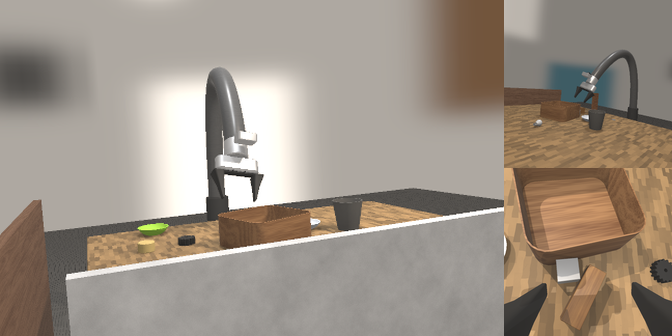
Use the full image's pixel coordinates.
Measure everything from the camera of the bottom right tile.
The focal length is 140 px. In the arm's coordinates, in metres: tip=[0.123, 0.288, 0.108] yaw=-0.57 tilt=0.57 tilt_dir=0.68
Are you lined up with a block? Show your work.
Block: pixel (583, 297)
Going straight down, the gripper lands at: (581, 291)
Gap right in the image ~ 0.001 m
Gap up in the image ~ -0.008 m
Image right, in the arm's axes = (cos(yaw), sin(yaw)) = (cos(-0.57), sin(-0.57)) = (0.842, -0.540)
Image up, in the arm's axes = (-sin(yaw), cos(yaw)) = (0.540, 0.842)
Move = gap right * image right + gap up * image up = 0.001 * (0.842, -0.540) + (-0.008) * (0.540, 0.842) = (-0.003, -0.007) m
Goal = tip + move = (0.123, 0.288) + (-0.003, -0.007) = (0.120, 0.281) m
Length of the move = sqrt((-0.003)**2 + (-0.007)**2) = 0.008 m
Lined up (within 0.02 m)? 0.008 < 0.02, so yes
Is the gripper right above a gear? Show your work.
Gear: pixel (663, 271)
Going straight down, the gripper lands at: (581, 291)
Gap right in the image ~ 0.150 m
Gap up in the image ~ 0.035 m
Image right, in the arm's axes = (cos(yaw), sin(yaw)) = (cos(-0.57), sin(-0.57)) = (0.842, -0.540)
Image up, in the arm's axes = (-sin(yaw), cos(yaw)) = (0.540, 0.842)
Move = gap right * image right + gap up * image up = 0.150 * (0.842, -0.540) + 0.035 * (0.540, 0.842) = (0.145, -0.052) m
Goal = tip + move = (0.123, 0.288) + (0.145, -0.052) = (0.268, 0.236) m
Length of the move = sqrt(0.145**2 + (-0.052)**2) = 0.154 m
Lined up (within 0.02 m)? 0.154 >= 0.02, so no
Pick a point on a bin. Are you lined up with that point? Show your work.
Bin: pixel (576, 211)
Going straight down, the gripper lands at: (581, 291)
Gap right in the image ~ -0.006 m
Gap up in the image ~ 0.150 m
Image right, in the arm's axes = (cos(yaw), sin(yaw)) = (cos(-0.57), sin(-0.57)) = (0.842, -0.540)
Image up, in the arm's axes = (-sin(yaw), cos(yaw)) = (0.540, 0.842)
Move = gap right * image right + gap up * image up = -0.006 * (0.842, -0.540) + 0.150 * (0.540, 0.842) = (0.076, 0.130) m
Goal = tip + move = (0.123, 0.288) + (0.076, 0.130) = (0.199, 0.418) m
Length of the move = sqrt(0.076**2 + 0.130**2) = 0.151 m
Lined up (within 0.02 m)? 0.151 >= 0.02, so no
